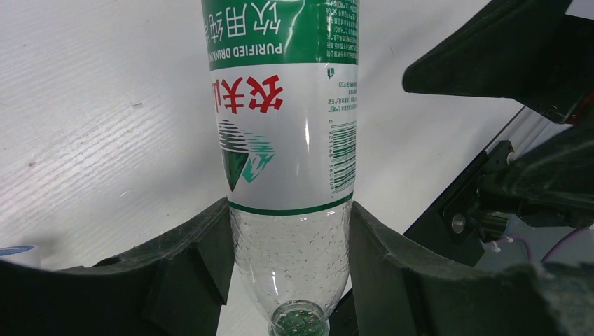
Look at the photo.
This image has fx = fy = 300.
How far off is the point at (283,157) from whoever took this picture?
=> Roughly 10.7 centimetres from the viewpoint.
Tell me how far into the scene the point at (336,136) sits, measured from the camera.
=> Around 11.2 centimetres.
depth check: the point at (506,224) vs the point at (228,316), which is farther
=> Looks like the point at (506,224).
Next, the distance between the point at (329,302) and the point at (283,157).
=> Approximately 7.1 centimetres.
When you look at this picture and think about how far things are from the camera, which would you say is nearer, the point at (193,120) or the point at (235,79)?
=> The point at (235,79), it seems.
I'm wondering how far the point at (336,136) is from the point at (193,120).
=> The distance is about 21.2 centimetres.
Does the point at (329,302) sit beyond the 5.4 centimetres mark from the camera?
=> yep
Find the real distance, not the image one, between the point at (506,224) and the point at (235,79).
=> About 56.4 centimetres apart.
